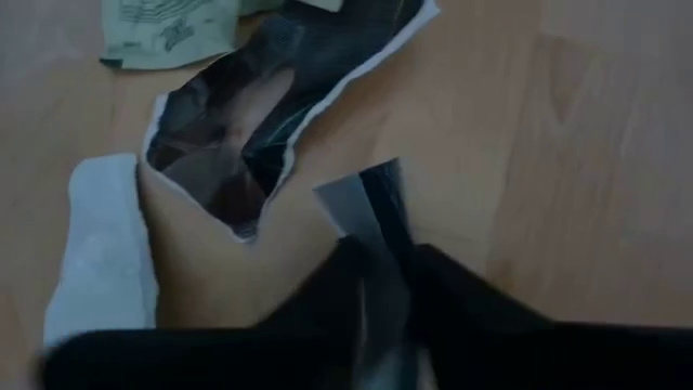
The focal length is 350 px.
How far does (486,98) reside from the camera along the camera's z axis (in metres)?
0.080

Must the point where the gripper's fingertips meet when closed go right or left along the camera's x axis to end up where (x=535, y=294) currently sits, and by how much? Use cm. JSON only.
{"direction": "right", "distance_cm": 3.3}

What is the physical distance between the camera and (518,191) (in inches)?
3.17

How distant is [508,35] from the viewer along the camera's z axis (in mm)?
83

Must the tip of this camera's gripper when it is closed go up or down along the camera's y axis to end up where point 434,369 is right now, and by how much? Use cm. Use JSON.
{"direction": "down", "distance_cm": 2.2}

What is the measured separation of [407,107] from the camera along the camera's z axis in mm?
81

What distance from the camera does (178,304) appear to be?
81 mm

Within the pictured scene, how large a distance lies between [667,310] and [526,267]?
0.036 metres

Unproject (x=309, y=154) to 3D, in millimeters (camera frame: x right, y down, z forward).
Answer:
(-9, -10, 81)

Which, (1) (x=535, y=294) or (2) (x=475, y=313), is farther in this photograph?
(1) (x=535, y=294)

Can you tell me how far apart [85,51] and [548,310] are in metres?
0.125

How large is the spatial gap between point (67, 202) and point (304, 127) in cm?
5.8

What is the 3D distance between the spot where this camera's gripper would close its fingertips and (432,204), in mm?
34

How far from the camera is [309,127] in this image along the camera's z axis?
0.082 m

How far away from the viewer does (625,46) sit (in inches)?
3.25

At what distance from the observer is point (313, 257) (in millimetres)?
82

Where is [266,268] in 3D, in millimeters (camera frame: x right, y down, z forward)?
(-19, 16, 81)

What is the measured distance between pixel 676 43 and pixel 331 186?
3.48 inches

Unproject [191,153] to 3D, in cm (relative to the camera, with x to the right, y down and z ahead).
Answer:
(-3.7, -1.0, 8.1)

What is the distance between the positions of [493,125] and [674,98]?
45mm

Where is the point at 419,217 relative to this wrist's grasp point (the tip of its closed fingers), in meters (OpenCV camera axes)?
(0.005, -0.014, -0.028)

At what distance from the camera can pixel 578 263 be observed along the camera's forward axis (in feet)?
0.271

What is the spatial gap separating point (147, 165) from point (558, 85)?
98mm
